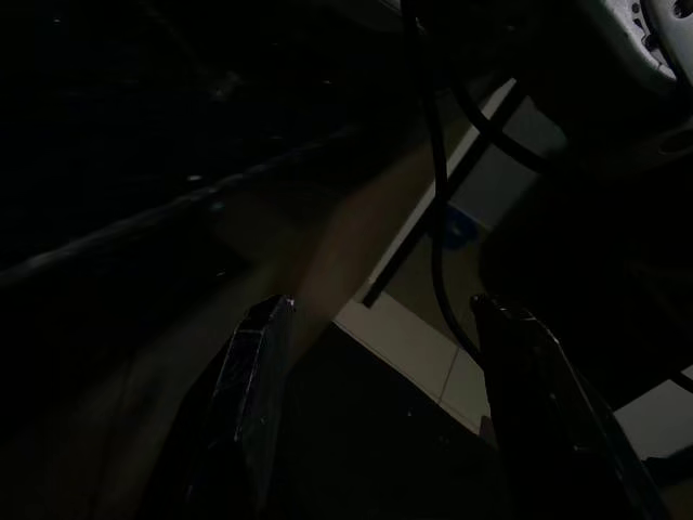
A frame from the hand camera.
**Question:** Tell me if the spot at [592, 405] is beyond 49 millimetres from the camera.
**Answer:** yes

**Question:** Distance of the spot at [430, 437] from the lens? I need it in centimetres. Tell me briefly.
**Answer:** The spot at [430, 437] is at a depth of 87.0 centimetres.

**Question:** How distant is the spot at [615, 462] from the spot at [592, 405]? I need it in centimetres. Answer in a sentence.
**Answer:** In the real scene, the spot at [592, 405] and the spot at [615, 462] are separated by 1.0 centimetres, point to point.

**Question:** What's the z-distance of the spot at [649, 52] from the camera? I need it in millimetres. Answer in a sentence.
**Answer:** The spot at [649, 52] appears at a camera distance of 133 millimetres.

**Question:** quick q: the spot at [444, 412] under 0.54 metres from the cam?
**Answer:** no

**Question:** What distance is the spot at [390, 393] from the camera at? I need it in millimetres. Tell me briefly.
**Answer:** The depth of the spot at [390, 393] is 922 millimetres.

